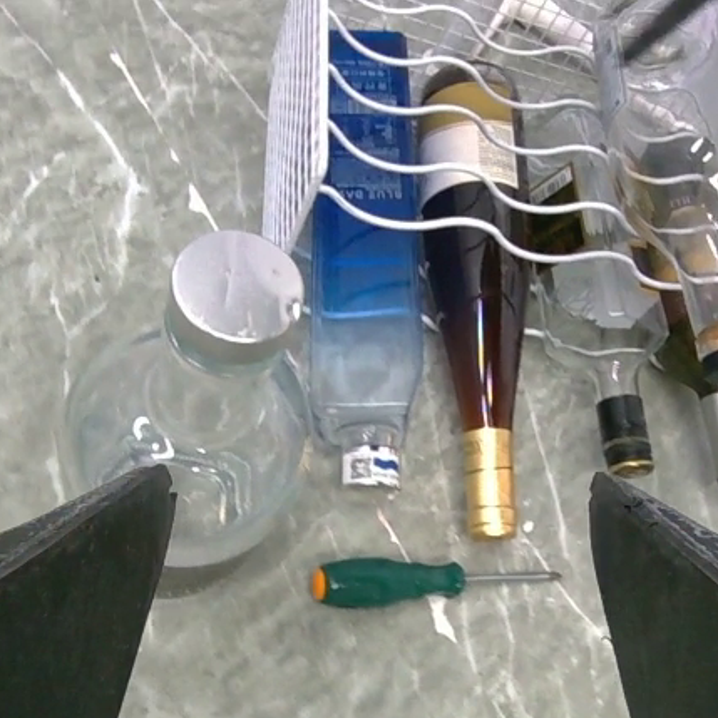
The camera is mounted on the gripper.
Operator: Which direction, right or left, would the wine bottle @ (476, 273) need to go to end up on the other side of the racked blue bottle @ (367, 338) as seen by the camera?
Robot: left
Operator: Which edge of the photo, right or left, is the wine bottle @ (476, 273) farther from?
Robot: left
